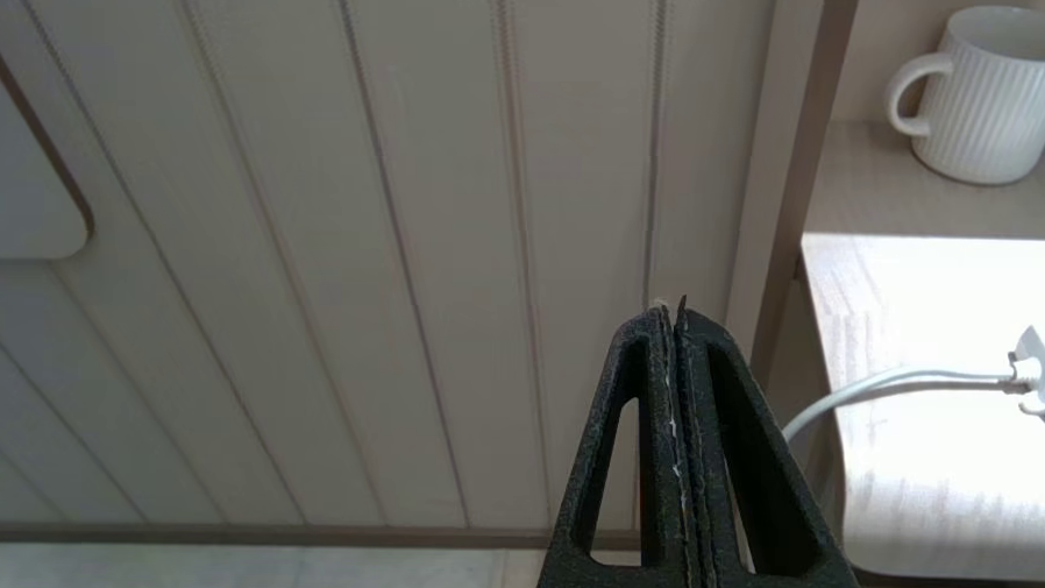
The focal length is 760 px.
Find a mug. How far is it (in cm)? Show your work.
Location: (1003, 68)
Opposite edges: (940, 171), (1017, 8)
Size in pixels = √((1017 - 940)² + (171 - 8)²) = 180 px
Physical size ≈ 12.2 cm
Depth = focal length · physical size / size in pixels = 760 · 12.2 / 180 = 51.5 cm
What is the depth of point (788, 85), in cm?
47.4
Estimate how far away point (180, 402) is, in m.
0.896
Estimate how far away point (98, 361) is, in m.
0.846
